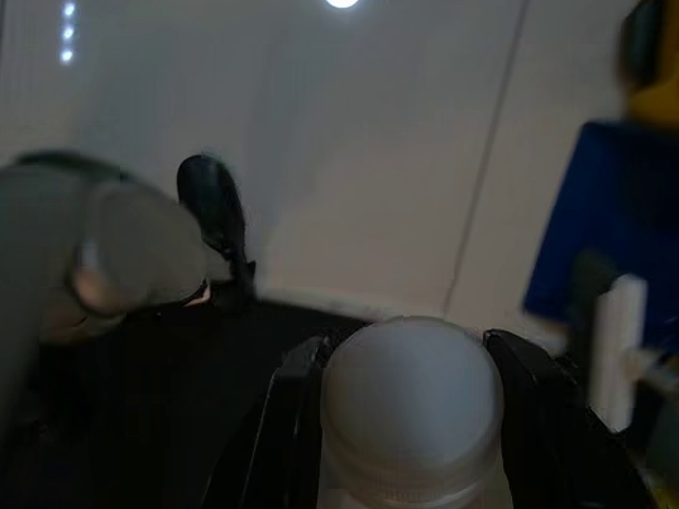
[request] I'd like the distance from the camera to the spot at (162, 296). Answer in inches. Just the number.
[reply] 12.3
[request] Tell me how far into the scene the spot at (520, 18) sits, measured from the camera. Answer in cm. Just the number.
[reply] 58.3
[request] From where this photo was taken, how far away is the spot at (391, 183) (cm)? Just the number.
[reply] 62.0
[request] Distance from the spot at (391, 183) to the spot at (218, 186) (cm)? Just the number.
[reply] 20.3
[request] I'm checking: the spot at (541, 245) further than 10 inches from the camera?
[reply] yes
